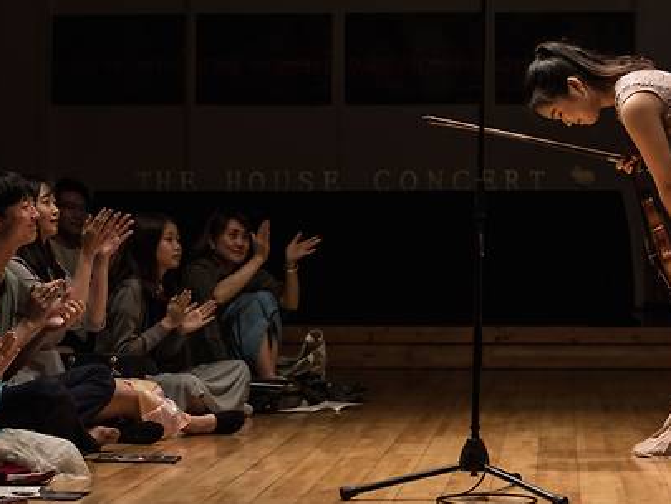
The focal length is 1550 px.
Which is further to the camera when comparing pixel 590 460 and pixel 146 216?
pixel 146 216

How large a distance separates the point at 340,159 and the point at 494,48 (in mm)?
1330

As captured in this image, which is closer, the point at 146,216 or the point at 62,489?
the point at 62,489

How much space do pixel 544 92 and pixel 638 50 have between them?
573 centimetres

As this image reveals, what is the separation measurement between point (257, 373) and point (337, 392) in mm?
376

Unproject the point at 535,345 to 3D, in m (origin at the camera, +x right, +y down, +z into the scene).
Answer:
(1.15, 0.54, 8.90)

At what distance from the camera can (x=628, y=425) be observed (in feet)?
20.2

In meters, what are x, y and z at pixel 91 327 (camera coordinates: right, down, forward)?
(-0.89, 0.28, 5.72)

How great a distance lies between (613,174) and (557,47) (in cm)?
544

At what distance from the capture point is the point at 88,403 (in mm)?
5374

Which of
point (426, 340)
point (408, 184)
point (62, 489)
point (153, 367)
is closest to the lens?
point (62, 489)

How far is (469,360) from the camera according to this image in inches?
345

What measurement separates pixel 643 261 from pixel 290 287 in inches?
149

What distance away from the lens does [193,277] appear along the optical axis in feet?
22.5

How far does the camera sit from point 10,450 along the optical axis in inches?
177

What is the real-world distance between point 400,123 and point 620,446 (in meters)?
5.70

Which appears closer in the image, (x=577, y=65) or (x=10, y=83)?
(x=577, y=65)

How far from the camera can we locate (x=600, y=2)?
10744 millimetres

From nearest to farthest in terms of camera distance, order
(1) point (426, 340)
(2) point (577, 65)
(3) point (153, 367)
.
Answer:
(2) point (577, 65), (3) point (153, 367), (1) point (426, 340)

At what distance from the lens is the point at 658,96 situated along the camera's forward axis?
5.11 meters

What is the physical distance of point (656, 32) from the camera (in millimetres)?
10655

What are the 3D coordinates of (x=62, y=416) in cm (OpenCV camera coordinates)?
(-88, 53, 503)

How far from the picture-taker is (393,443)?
18.3ft
